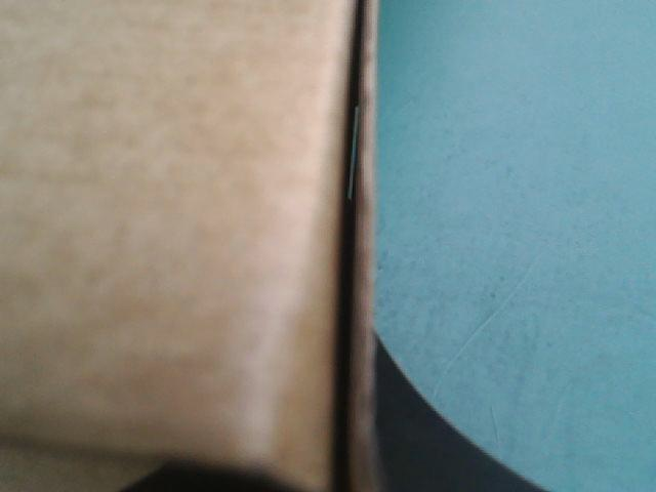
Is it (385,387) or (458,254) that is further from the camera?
(458,254)

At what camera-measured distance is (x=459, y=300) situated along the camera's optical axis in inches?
9.32

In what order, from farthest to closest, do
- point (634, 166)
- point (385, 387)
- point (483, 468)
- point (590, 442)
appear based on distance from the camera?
point (634, 166) → point (590, 442) → point (385, 387) → point (483, 468)

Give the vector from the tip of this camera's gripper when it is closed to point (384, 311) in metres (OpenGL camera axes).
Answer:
(0.026, -0.009, -0.113)

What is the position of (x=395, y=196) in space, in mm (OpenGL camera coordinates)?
(35, 13, -263)

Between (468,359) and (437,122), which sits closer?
(468,359)

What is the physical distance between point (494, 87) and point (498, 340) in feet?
0.483

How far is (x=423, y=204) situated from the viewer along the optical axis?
0.260 metres

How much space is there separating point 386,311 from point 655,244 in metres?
0.135

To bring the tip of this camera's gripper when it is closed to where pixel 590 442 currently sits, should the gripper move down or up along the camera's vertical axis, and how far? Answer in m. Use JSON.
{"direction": "down", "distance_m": 0.058}

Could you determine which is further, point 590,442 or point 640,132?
point 640,132

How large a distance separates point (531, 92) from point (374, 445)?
267 mm

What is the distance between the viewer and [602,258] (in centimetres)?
24.4

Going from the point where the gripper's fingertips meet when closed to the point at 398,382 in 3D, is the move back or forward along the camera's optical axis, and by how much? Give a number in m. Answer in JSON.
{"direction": "back", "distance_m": 0.032}

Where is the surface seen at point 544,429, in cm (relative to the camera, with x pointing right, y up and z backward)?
(9.0, -8.6, -21.2)

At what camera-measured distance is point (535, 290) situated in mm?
238

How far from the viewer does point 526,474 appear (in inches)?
8.07

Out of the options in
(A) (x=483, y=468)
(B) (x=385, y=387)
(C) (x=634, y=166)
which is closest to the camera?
(A) (x=483, y=468)

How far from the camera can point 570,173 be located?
266 millimetres

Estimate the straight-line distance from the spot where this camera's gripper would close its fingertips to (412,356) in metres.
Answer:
0.113

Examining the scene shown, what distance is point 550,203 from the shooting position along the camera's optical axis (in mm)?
258

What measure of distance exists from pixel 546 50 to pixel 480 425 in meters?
0.219

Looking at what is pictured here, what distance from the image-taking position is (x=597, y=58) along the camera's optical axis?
0.301 m

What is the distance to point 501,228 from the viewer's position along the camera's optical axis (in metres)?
0.253

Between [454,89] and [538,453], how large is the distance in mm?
191

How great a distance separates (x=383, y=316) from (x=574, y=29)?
0.218 metres

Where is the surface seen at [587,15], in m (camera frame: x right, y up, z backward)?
(0.162, 0.128, -0.317)
